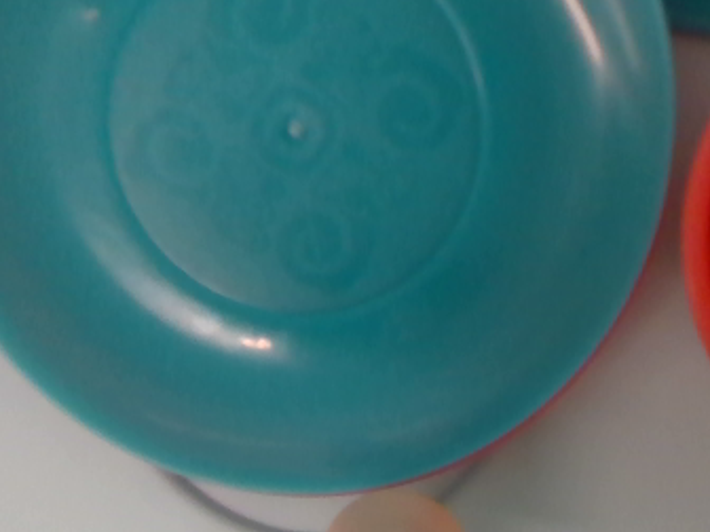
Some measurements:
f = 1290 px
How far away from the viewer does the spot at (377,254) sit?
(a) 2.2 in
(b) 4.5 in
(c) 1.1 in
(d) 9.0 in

(d) 9.0 in

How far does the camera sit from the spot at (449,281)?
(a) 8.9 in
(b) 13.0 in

(a) 8.9 in

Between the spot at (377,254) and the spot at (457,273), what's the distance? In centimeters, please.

1.5 cm

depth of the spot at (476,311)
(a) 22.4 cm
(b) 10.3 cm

(a) 22.4 cm

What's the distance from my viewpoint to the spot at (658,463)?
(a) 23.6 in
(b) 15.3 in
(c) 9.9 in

(c) 9.9 in

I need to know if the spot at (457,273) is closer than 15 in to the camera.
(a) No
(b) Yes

(b) Yes

